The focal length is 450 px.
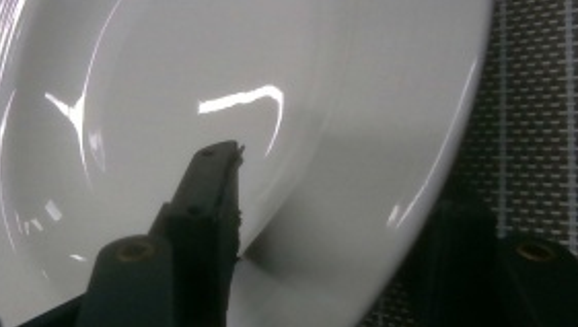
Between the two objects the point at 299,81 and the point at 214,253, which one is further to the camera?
the point at 299,81

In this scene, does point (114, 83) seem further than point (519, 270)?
Yes

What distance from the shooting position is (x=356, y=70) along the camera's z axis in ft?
0.325

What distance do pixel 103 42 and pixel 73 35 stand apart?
0.050 feet

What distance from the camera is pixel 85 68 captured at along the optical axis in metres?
0.182

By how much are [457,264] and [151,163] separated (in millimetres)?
114

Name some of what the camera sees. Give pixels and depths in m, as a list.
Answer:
- white plate [247,85]: 0.140 m

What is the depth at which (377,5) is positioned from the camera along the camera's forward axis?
3.87 inches

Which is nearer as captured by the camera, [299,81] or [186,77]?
[299,81]

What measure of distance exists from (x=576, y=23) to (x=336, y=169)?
74 mm

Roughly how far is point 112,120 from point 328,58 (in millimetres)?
95

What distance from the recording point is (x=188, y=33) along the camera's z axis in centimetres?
15.7

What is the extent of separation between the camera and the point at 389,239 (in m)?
0.073

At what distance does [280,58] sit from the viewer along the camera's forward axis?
134 millimetres

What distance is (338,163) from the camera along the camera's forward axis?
9.7 cm

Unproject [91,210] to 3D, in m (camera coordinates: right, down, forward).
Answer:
(-0.074, 0.018, 0.164)

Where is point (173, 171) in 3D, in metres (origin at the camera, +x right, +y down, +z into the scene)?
(-0.038, 0.003, 0.147)

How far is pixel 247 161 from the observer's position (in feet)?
0.439
